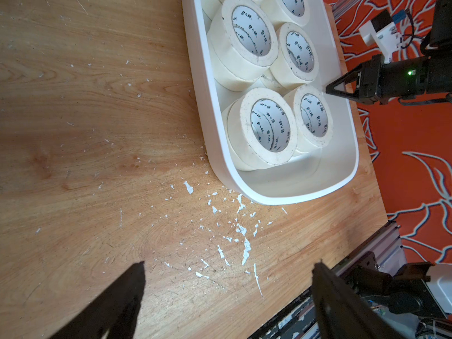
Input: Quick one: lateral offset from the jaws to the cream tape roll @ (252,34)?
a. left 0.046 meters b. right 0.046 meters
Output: b. right 0.046 meters
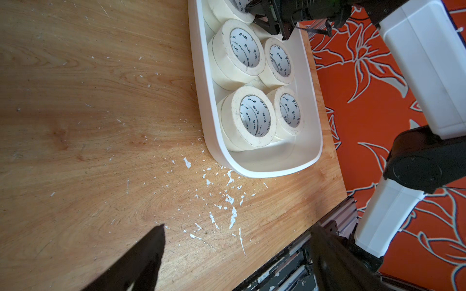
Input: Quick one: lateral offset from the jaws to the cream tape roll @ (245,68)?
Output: right 0.020 meters
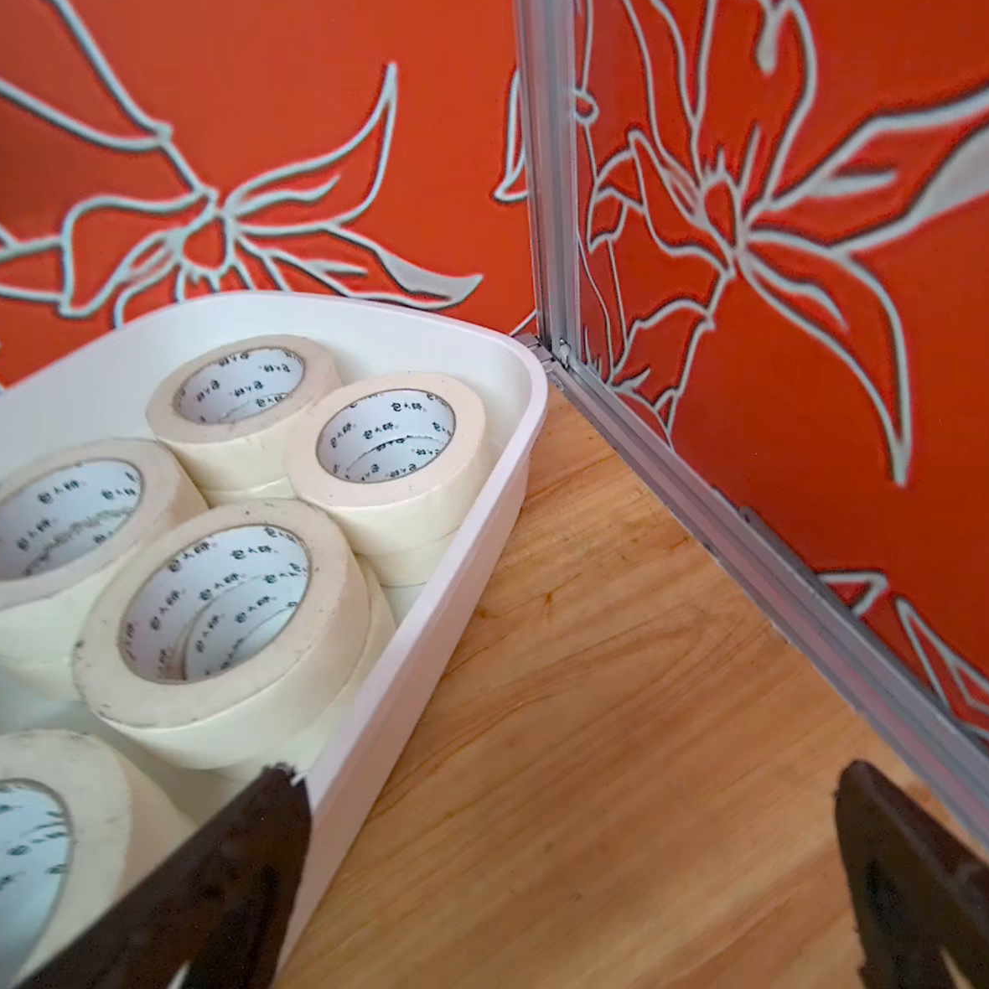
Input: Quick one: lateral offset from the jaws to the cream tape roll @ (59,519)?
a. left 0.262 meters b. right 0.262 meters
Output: a. left 0.262 meters
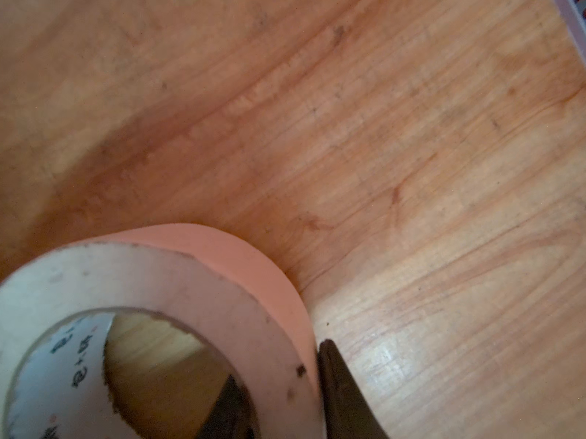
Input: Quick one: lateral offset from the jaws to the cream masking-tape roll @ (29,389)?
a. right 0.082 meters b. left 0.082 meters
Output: b. left 0.082 meters
